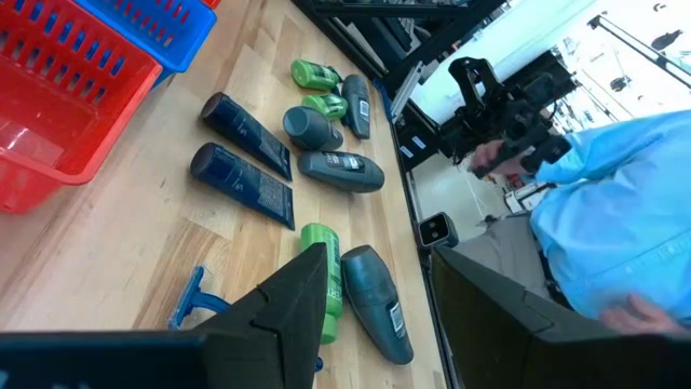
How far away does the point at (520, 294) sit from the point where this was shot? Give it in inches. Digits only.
2.8
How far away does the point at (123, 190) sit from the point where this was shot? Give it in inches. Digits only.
7.6
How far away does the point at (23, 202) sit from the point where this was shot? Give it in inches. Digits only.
5.9
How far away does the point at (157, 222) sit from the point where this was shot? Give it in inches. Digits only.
7.8
